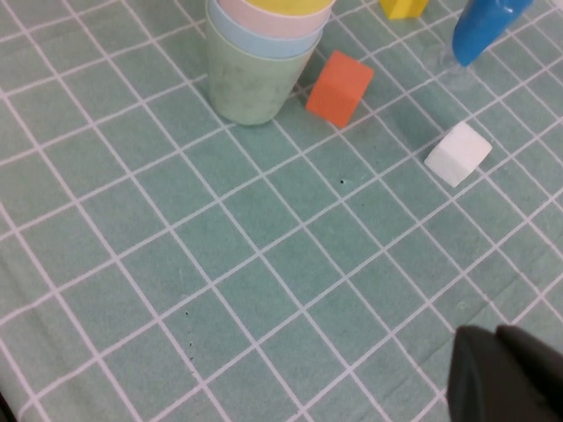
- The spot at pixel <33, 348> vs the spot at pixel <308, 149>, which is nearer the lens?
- The spot at pixel <33, 348>
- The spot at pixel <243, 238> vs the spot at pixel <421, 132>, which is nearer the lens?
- The spot at pixel <243, 238>
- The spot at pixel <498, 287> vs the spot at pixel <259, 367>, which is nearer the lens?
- The spot at pixel <259, 367>
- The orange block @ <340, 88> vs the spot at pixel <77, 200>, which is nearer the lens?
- The spot at pixel <77, 200>
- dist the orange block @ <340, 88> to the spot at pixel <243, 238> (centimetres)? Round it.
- 14 centimeters
